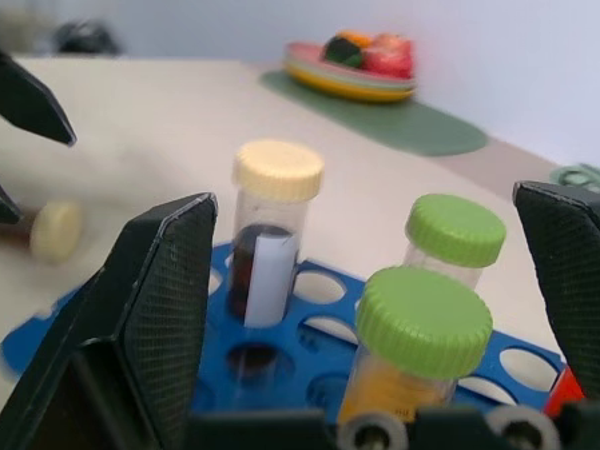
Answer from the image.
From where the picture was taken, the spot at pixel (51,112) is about 0.26 m away.
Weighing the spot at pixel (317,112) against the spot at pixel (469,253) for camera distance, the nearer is the spot at pixel (469,253).
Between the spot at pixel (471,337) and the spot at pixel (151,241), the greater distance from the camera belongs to the spot at pixel (471,337).
